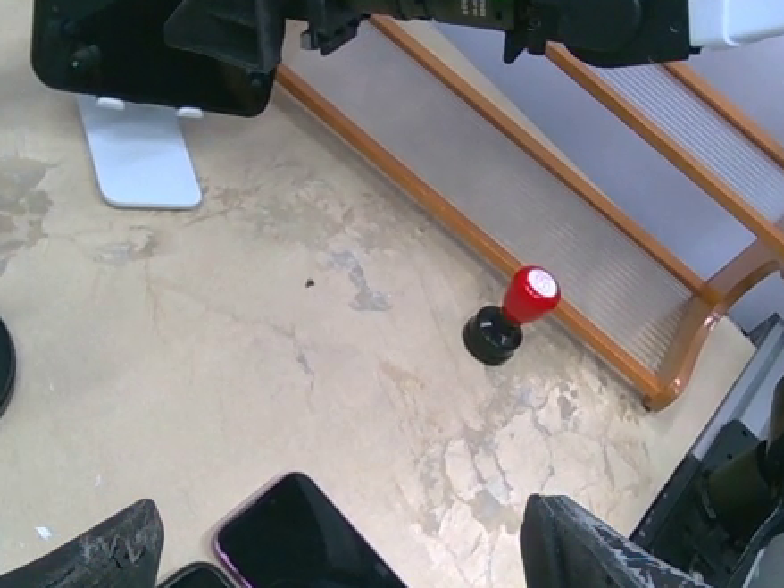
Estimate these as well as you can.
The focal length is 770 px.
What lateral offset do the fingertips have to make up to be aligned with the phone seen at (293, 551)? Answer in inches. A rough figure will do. 2in left, roughly.
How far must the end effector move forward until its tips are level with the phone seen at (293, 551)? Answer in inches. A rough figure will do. Still 5in.
